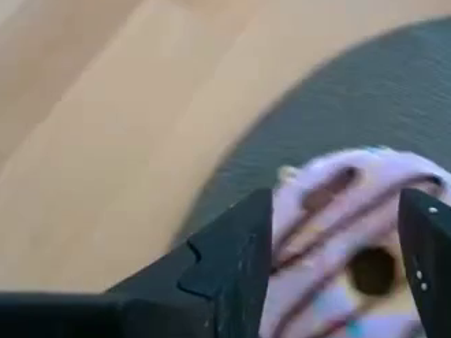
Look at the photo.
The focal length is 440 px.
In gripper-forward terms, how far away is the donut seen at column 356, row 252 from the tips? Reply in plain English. Along where the gripper points, the separation between its tips and the donut seen at column 356, row 252 is 1.5 in.
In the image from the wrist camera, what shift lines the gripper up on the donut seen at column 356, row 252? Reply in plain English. Lining the jaws up with the donut seen at column 356, row 252 requires a translation of 0.6 in to the right and 1.5 in down.
